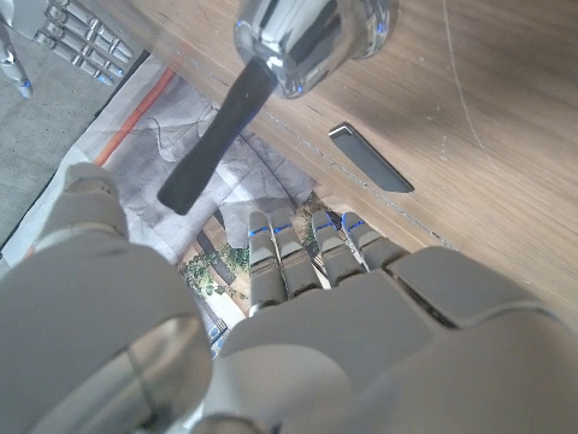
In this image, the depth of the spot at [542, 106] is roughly 10cm.
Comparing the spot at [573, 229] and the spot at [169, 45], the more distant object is the spot at [169, 45].
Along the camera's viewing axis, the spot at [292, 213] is 68cm out.
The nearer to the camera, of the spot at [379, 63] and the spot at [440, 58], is the spot at [440, 58].
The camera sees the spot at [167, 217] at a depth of 81cm.
